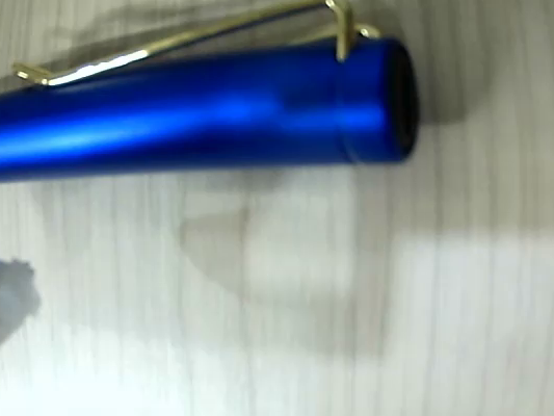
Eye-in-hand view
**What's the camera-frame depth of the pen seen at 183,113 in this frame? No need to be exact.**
6 cm

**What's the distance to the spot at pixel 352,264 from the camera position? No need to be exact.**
7 cm

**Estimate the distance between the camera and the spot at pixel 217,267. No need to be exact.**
8 cm

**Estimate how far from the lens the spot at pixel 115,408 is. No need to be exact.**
9 cm

